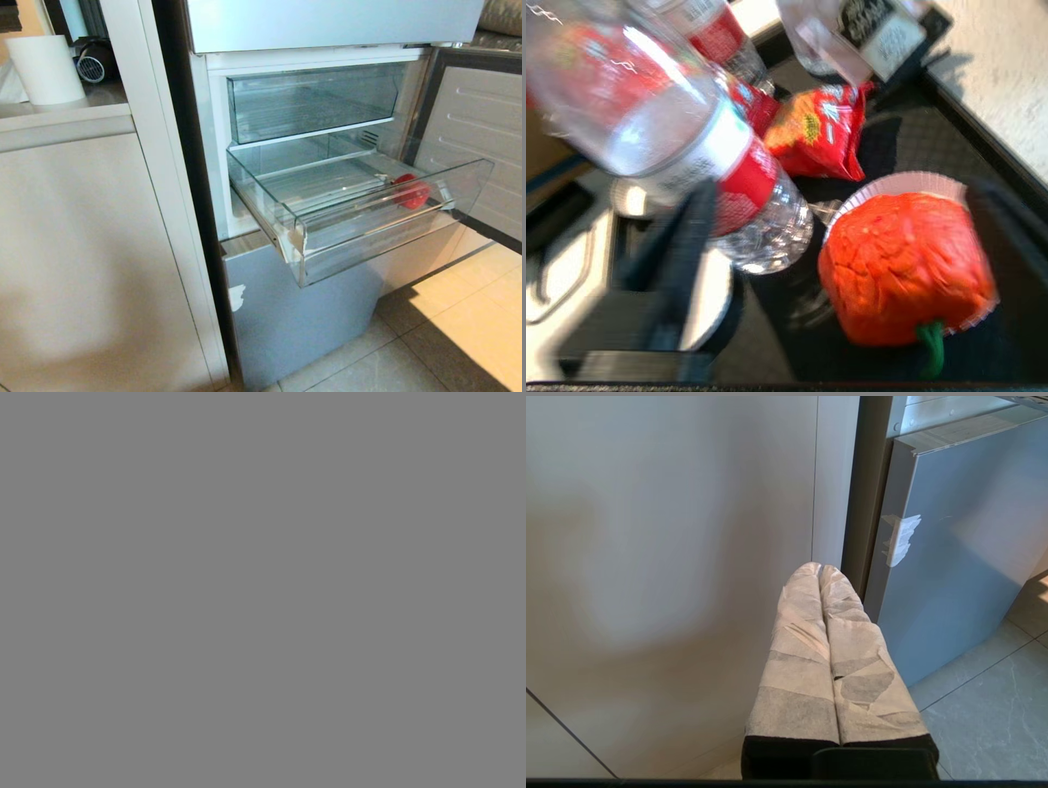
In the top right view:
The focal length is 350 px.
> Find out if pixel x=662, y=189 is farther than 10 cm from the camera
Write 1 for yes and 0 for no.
1
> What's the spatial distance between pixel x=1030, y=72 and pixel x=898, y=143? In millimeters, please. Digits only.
118
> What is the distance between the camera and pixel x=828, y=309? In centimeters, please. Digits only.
23.7
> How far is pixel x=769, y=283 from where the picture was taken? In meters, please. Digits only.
0.267
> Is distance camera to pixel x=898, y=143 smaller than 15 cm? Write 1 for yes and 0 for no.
0
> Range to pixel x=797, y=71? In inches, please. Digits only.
15.8
